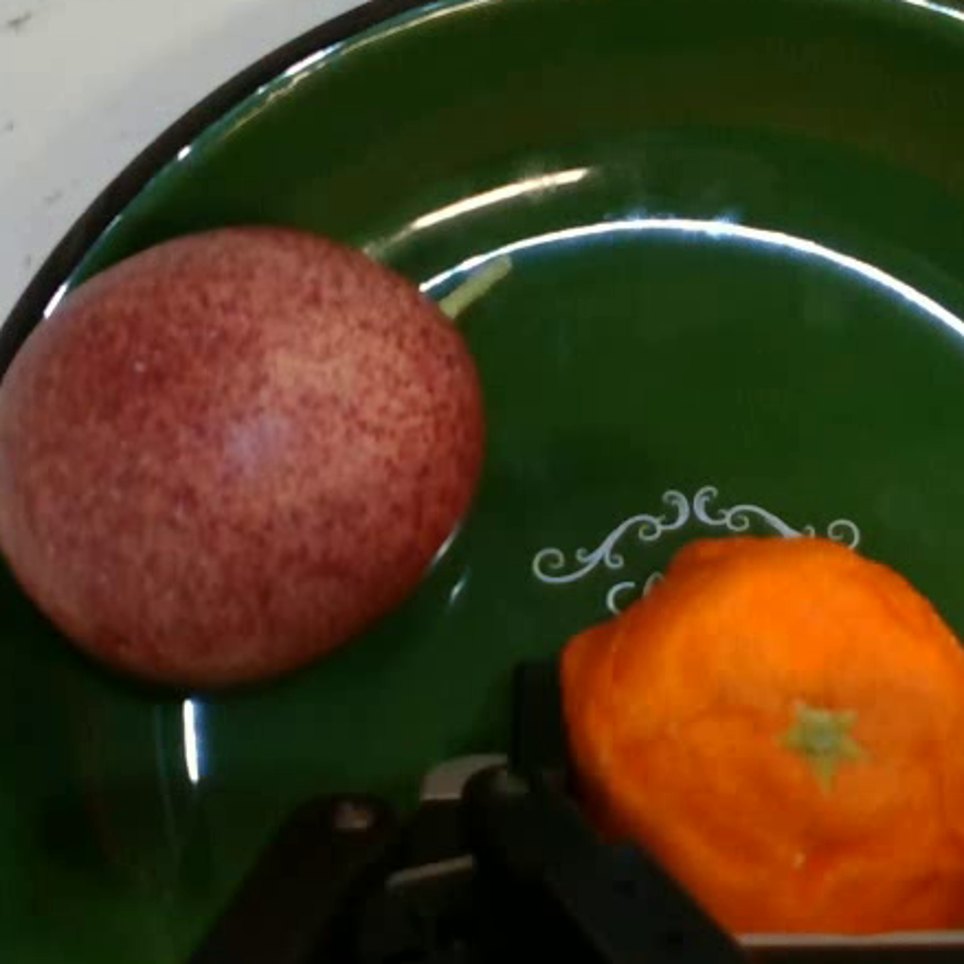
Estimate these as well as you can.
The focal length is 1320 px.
How wide is the red fruit from the gripper's point of view? In centimetres, please.
=> 6.4
Measure how far the orange at pixel (782, 723) and the red fruit at pixel (231, 466) are from each other. In centimetres, please.
=> 7.1
